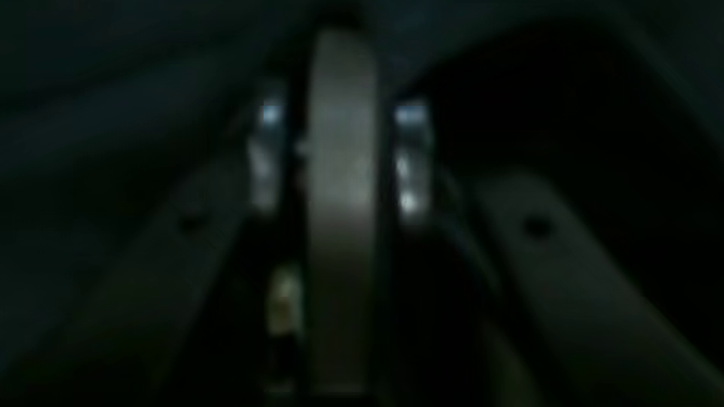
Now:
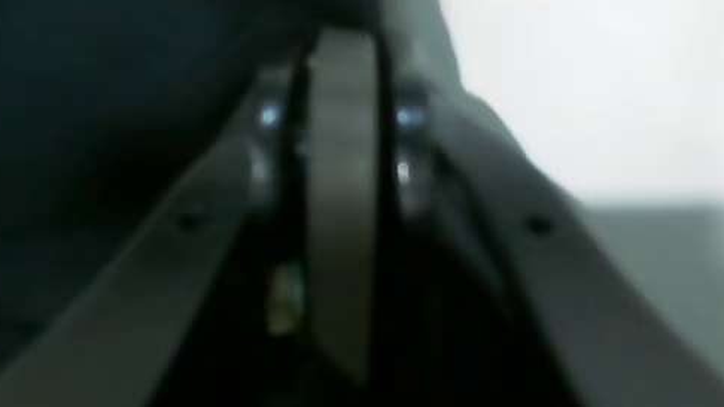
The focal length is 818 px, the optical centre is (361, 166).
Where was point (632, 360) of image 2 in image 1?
on the gripper
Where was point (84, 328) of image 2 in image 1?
on the gripper
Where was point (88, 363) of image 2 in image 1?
on the gripper
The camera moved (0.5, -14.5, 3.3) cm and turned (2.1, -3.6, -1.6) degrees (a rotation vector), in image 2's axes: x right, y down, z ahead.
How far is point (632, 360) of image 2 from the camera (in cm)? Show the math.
In image 1: it moves with the camera, so can't triangulate
Depth ~ 6.7 cm
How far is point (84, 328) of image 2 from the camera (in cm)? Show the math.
In image 1: it moves with the camera, so can't triangulate
Depth ~ 7.1 cm
